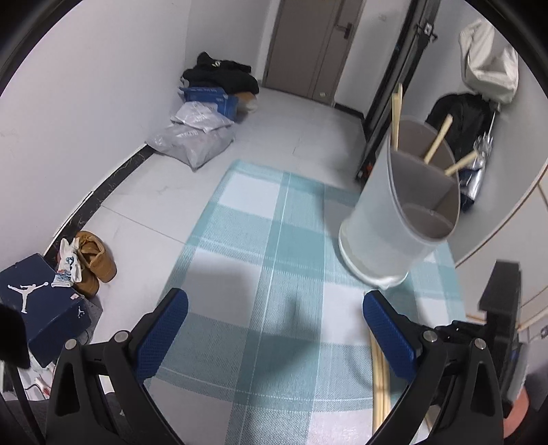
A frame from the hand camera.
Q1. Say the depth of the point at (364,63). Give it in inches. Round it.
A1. 61 inches

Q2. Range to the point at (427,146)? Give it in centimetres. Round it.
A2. 18 centimetres

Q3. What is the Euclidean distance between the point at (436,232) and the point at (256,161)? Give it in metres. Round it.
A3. 1.02 metres

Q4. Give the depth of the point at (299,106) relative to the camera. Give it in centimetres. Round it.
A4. 185 centimetres

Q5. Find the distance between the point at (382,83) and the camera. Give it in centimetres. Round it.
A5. 152 centimetres

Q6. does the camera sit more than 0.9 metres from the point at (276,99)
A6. Yes

